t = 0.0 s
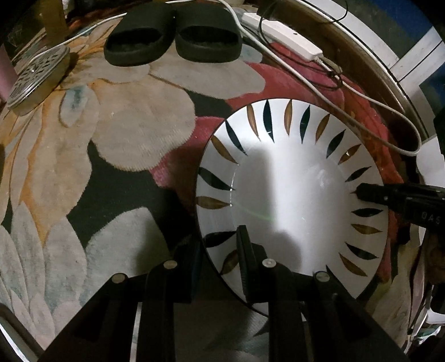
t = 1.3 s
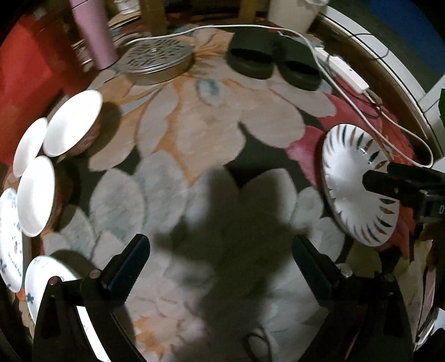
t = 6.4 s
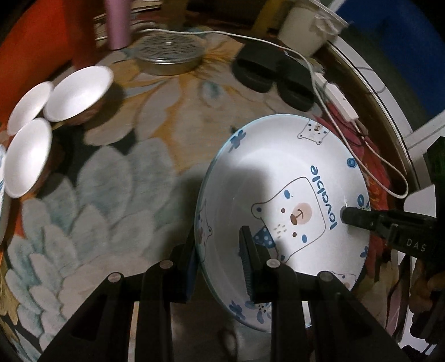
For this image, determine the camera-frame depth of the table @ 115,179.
0.187 meters.

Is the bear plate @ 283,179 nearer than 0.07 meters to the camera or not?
No.

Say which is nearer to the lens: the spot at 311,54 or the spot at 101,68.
The spot at 101,68.

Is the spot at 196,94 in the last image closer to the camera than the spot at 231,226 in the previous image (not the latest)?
No.

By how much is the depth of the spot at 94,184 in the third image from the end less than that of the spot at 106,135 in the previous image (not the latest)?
0.094 meters.

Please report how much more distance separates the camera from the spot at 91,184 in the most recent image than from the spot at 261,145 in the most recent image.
0.033 meters.

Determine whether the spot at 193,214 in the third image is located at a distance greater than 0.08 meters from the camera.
Yes.

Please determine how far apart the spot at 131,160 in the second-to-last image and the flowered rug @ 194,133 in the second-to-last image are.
0.091 meters.

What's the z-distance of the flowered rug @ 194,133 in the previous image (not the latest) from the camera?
0.226 meters.

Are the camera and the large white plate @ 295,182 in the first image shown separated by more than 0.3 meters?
No.

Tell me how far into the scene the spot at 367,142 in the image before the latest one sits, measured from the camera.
0.234 meters.

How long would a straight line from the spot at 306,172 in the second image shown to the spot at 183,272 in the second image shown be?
0.198 meters.

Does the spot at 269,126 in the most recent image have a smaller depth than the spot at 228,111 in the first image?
Yes.

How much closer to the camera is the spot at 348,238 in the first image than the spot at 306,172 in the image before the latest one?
0.082 meters.

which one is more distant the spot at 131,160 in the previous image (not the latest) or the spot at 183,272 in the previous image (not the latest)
The spot at 131,160 in the previous image (not the latest).

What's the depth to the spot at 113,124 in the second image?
0.223 meters.

